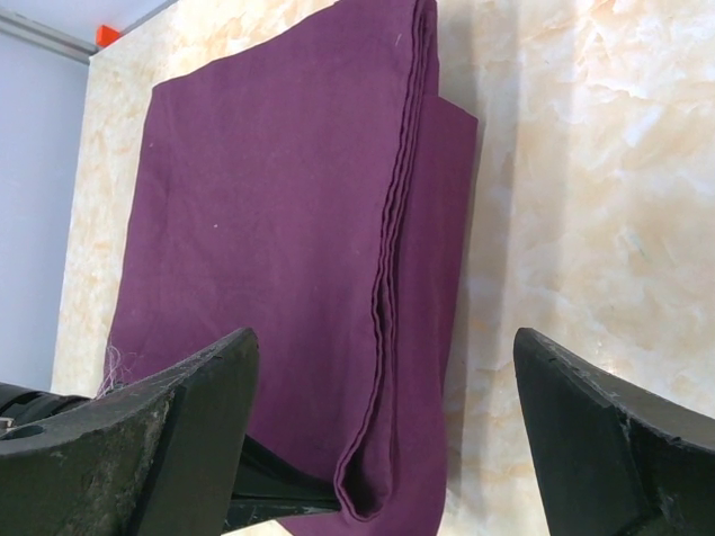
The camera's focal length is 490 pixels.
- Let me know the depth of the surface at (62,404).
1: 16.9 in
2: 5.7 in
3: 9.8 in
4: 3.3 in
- 3
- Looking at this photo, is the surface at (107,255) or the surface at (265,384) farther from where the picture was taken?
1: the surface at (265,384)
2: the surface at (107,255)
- 2
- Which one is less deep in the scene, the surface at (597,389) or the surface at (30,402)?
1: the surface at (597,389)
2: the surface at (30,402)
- 1
